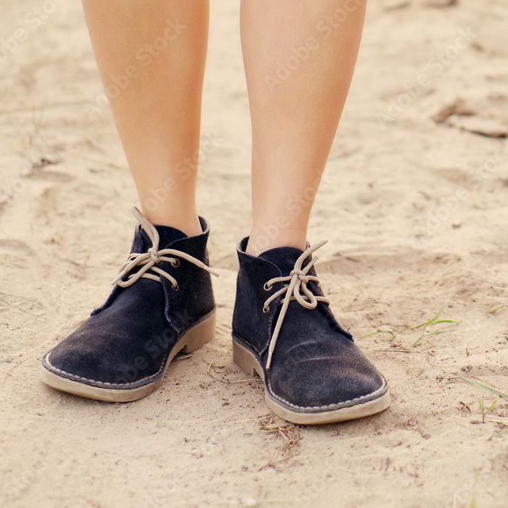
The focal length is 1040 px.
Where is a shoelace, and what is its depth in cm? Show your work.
Pixel: (293, 293)
Edge pixels: (265, 368), (321, 240)
Span in the image = √((321 − 265)² + (368 − 240)²) = 140 px
True span ≈ 12.0 cm
Depth = focal length × true span / span in the image = 1040 × 12.0 / 140 = 89.1 cm
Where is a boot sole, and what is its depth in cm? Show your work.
Pixel: (138, 392)
Edge pixels: (52, 387), (215, 329)
Span in the image = √((215 − 52)² + (387 − 329)²) = 173 px
True span ≈ 14.5 cm
Depth = focal length × true span / span in the image = 1040 × 14.5 / 173 = 87.2 cm
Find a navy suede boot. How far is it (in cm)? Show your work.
Pixel: (140, 318)
Edge pixels: (79, 394), (209, 227)
Span in the image = √((209 − 79)² + (394 − 227)²) = 212 px
True span ≈ 18.5 cm
Depth = focal length × true span / span in the image = 1040 × 18.5 / 212 = 90.8 cm
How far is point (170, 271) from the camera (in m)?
0.923
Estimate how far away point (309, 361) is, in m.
0.864
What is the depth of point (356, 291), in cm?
107.5
